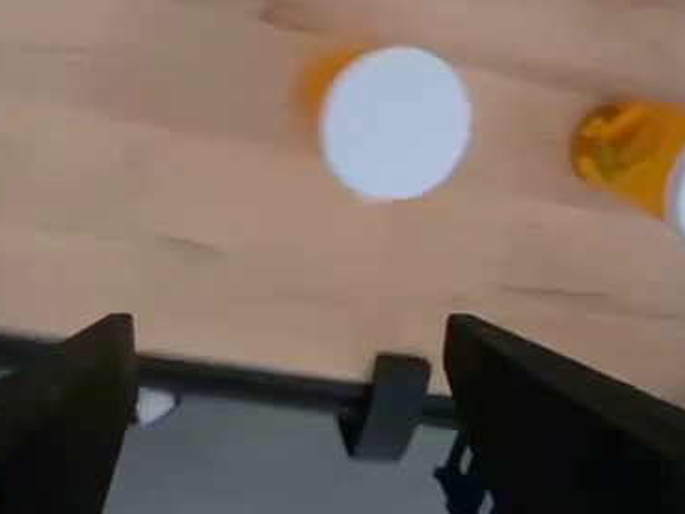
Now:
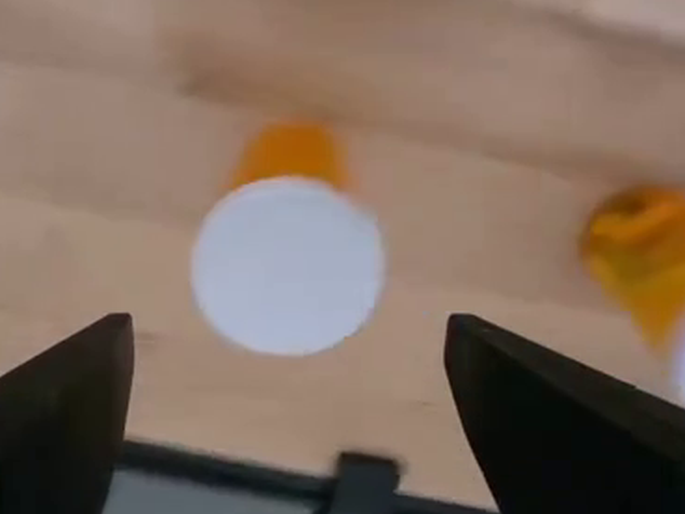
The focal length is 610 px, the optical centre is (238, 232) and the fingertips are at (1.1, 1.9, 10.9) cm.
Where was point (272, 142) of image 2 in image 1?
[329, 63]
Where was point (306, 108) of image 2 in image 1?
[357, 33]
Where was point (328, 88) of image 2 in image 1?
[376, 15]
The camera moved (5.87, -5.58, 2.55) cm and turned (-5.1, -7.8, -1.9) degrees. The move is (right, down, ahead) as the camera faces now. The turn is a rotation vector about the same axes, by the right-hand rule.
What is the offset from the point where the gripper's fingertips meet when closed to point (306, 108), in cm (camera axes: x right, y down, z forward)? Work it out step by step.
Match in image 1: (357, 33)
Lens distortion: small
Without the rotation = (357, 33) rotated by (5.1, 7.8, 1.9) degrees = (460, -32)
Parallax in x = 460 - 306 = 154 px
Pixels from centre = 460 - 238 = 222 px
Depth = (focal length * move right - pixels from centre * move ahead) / parallax = (610 * 5.87 - 222 * 2.55) / 154 = (3580.7 - 566.1) / 154 = 3014.6 / 154 = 19.6 cm
Right of the camera = (x - centre x) * depth / focal length = (306 - 238) * 19.6 / 610 = 2.2 cm
Down from the camera = (y - centre y) * depth / focal length = (108 - 232) * 19.6 / 610 = -4.0 cm
Offset = (right, down, depth) - fingertips = (2.2, -4.0, 19.6) - (1.1, 1.9, 10.9) = (1.1, -5.9, 8.7) cm
Between the fingers? no
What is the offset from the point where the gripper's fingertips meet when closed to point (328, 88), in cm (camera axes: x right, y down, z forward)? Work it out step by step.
Match in image 1: (376, 15)
Lens distortion: small
Without the rotation = (376, 15) rotated by (5.1, 7.8, 1.9) degrees = (483, -53)
Parallax in x = 483 - 328 = 155 px
Pixels from centre = 483 - 238 = 245 px
Depth = (focal length * move right - pixels from centre * move ahead) / parallax = (610 * 5.87 - 245 * 2.55) / 155 = (3580.7 - 624.75) / 155 = 2955.95 / 155 = 19.1 cm
Right of the camera = (x - centre x) * depth / focal length = (328 - 238) * 19.1 / 610 = 2.8 cm
Down from the camera = (y - centre y) * depth / focal length = (88 - 232) * 19.1 / 610 = -4.5 cm
Offset = (right, down, depth) - fingertips = (2.8, -4.5, 19.1) - (1.1, 1.9, 10.9) = (1.7, -6.4, 8.2) cm
Between the fingers? no
